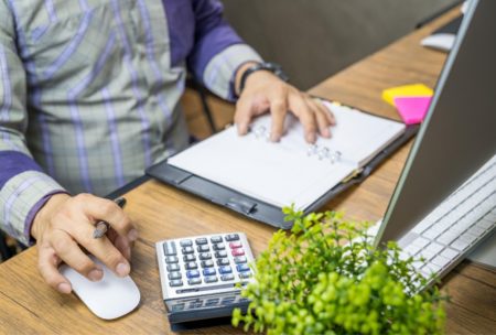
The calculator measures 10.3 cm across.
The longest measurement of the spiral notebook is around 33.1 cm.
The camera sees the white computer mouse near (x=105, y=292) at a depth of 96.0 cm.
The real width of the black pen is roughly 1.2 cm.
In reality, the white computer mouse near (x=105, y=292) is 4.7 cm wide.
